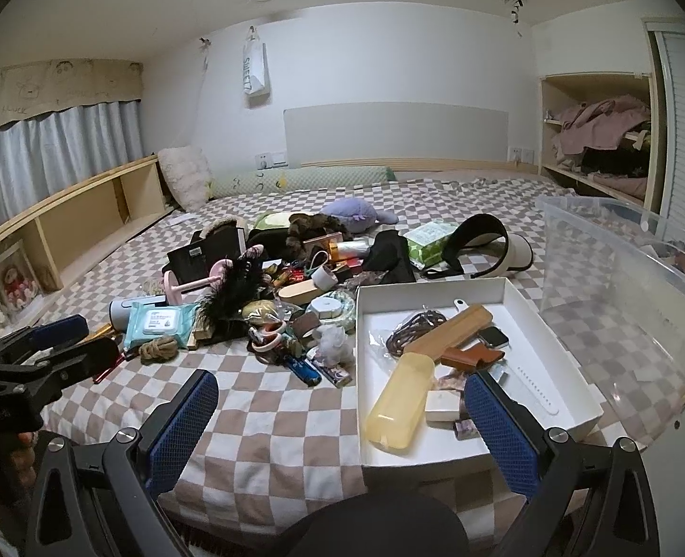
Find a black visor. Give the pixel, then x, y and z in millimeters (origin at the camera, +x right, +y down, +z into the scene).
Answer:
(475, 241), at (321, -90, 653)

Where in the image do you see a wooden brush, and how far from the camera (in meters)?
(453, 330), 0.398 meters

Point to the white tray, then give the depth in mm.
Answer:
(434, 289), 471 mm

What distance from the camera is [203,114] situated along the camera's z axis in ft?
4.08

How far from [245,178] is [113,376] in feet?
3.83

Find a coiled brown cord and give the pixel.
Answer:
[416,334]

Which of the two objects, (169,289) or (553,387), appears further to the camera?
(169,289)

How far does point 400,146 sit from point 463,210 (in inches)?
23.70

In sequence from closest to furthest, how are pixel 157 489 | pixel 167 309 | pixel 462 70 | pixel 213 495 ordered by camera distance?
pixel 157 489, pixel 213 495, pixel 167 309, pixel 462 70

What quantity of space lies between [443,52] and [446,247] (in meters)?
1.15

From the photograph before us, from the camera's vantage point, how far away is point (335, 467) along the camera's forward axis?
0.26m

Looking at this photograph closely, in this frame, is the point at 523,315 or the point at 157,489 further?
the point at 523,315

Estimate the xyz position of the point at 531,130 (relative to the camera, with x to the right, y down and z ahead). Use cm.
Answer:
(101.8, -81.2, 119.7)

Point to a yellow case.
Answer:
(398, 408)

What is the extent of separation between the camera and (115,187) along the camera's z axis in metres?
1.05

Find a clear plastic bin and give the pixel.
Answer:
(624, 265)

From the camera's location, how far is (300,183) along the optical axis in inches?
51.40

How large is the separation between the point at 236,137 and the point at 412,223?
105.8 cm

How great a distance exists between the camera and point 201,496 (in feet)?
0.73

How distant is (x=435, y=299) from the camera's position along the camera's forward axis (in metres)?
0.48

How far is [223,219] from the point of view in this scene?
0.77 metres

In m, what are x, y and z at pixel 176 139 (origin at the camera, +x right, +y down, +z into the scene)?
(-0.919, -0.780, 1.304)

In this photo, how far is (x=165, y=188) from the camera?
1178mm
